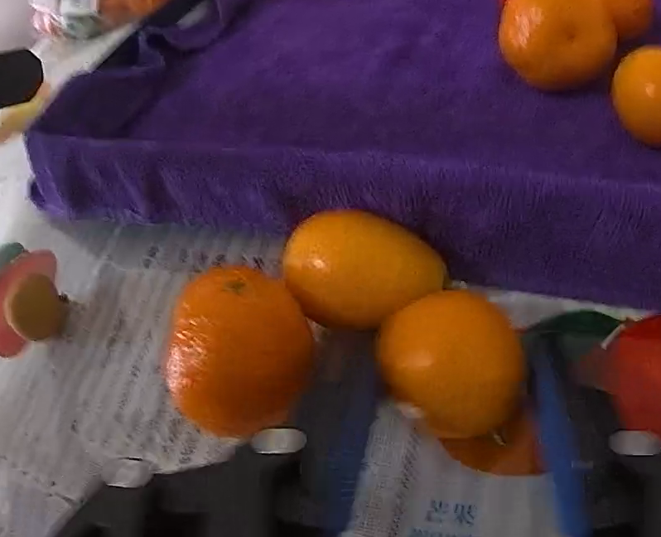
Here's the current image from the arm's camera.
**Question:** the depth at the purple towel at x=364, y=84, in centimetres?
**Answer:** 20.4 centimeters.

**Question:** Which one's nearer, the rounder mandarin at x=238, y=348 or the point at x=201, y=234?
**Answer:** The rounder mandarin at x=238, y=348.

**Question:** Need the farther of the oval orange fruit at x=359, y=270 and the point at x=494, y=350 from the camera.
**Answer:** The oval orange fruit at x=359, y=270.

**Question:** For this image, is the camera closer to the point at x=332, y=239 or not, when compared with the point at x=465, y=383? Yes or no?
**Answer:** No.

**Question:** Compute the depth of the small orange fruit at x=449, y=364 in camera coordinates. I need it in centimetres.
**Answer:** 9.9 centimeters.

**Question:** Between the point at x=637, y=223 and the point at x=81, y=294, what's closest to the camera?
**Answer:** The point at x=637, y=223.

**Question:** Say how far the rounder mandarin at x=238, y=348 is from the point at x=91, y=293. I need it in centimetres.
**Answer:** 10.5 centimeters.

**Question:** For this image, determine the depth of the point at x=91, y=293. I need it in centimetres.
**Answer:** 18.5 centimeters.

